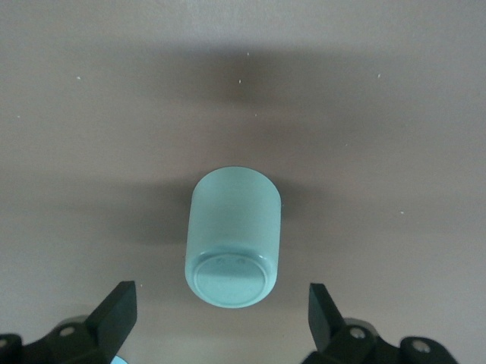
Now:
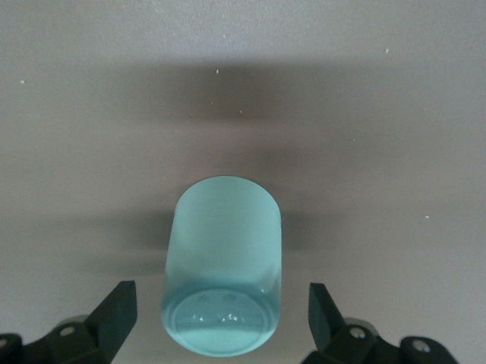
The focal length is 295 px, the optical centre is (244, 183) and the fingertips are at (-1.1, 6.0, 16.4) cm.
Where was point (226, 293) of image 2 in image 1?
[238, 258]
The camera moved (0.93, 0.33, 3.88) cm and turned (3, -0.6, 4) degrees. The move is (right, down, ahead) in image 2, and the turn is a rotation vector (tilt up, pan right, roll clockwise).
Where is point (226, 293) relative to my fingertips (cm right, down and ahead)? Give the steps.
In image 1: (238, 258)
Lens distortion: small
Corrected for the turn = (238, 258) rotated by (-3, 0.6, -4) degrees = (247, 275)
Parallax in x = 247 - 226 = 21 px
Pixels from centre = 247 - 244 = 3 px
Depth = (focal length * move right - pixels from centre * move ahead) / parallax = (295 * 0.93 - 3 * 3.88) / 21 = (274.35 - 11.64) / 21 = 262.71 / 21 = 12.5 cm
Right of the camera = (x - centre x) * depth / focal length = (226 - 244) * 12.5 / 295 = -0.8 cm
Down from the camera = (y - centre y) * depth / focal length = (293 - 183) * 12.5 / 295 = 4.7 cm
From the fingertips = (right, down, depth) - fingertips = (-0.8, 4.7, 12.5) - (-1.1, 6.0, 16.4) = (0.3, -1.3, -3.9) cm
Would closing now pinch that exact spot? maybe
